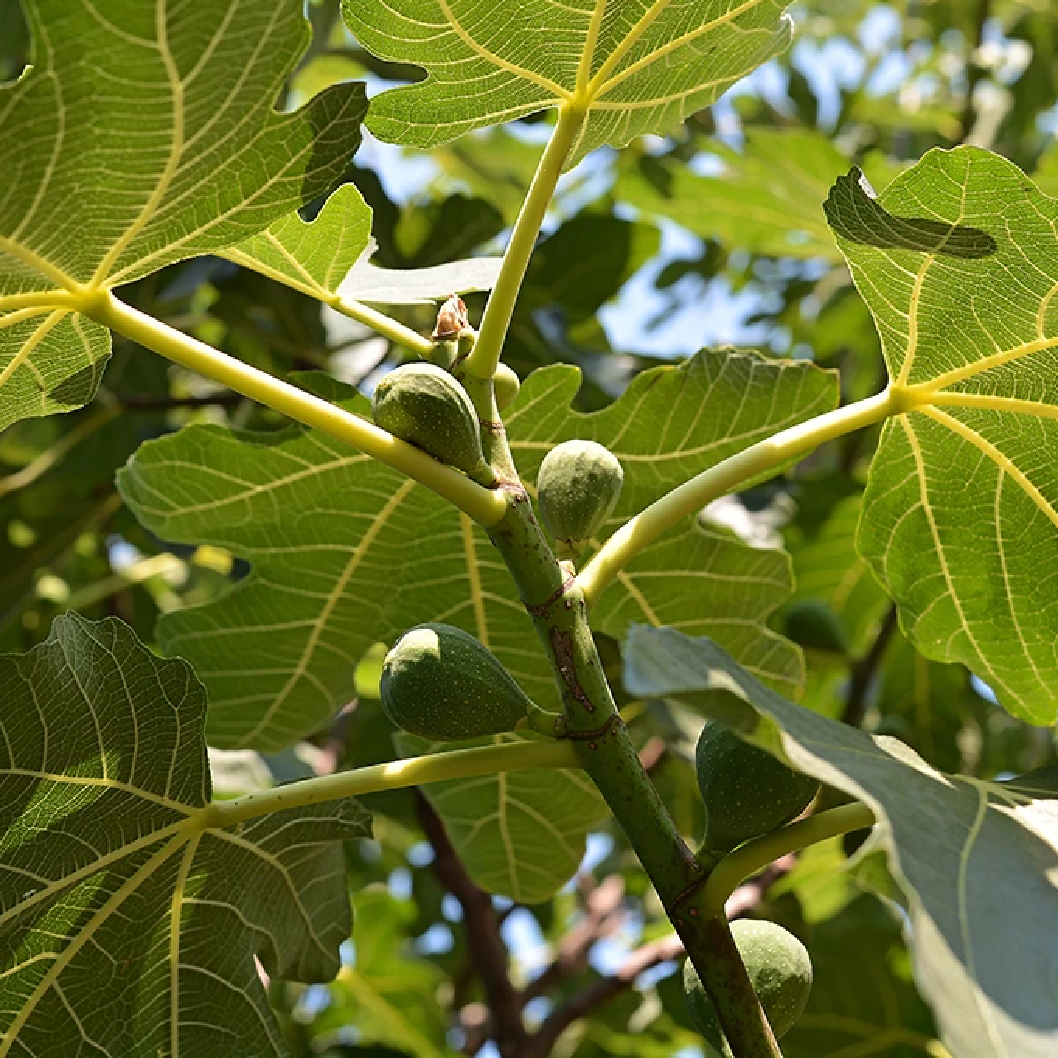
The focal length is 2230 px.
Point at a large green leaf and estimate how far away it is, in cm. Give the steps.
Pixel: (440, 556)
Edges: (160, 623), (833, 401)
Span in pixels = sqrt((833 - 160)^2 + (623 - 401)^2) = 709 px
True span: about 19.3 cm
Distance = focal length * true span / span in pixels = 2230 * 19.3 / 709 = 60.7 cm
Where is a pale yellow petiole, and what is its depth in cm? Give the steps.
Pixel: (299, 406)
Edges: (89, 302), (505, 511)
Span in pixels = sqrt((505 - 89)^2 + (511 - 302)^2) = 466 px
True span: about 10.2 cm
Distance = focal length * true span / span in pixels = 2230 * 10.2 / 466 = 48.8 cm
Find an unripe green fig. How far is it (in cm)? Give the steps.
Pixel: (451, 685)
Edges: (381, 662), (535, 715)
Span in pixels = sqrt((535 - 381)^2 + (715 - 662)^2) = 163 px
True span: about 3.4 cm
Distance = focal length * true span / span in pixels = 2230 * 3.4 / 163 = 46.5 cm
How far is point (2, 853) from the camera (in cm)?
49.9
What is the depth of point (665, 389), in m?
0.584
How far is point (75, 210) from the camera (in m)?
0.467
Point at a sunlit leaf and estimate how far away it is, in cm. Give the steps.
Pixel: (347, 260)
Edges: (226, 250), (491, 285)
Span in pixels = sqrt((491 - 226)^2 + (285 - 250)^2) = 267 px
True span: about 6.5 cm
Distance = focal length * true span / span in pixels = 2230 * 6.5 / 267 = 54.3 cm
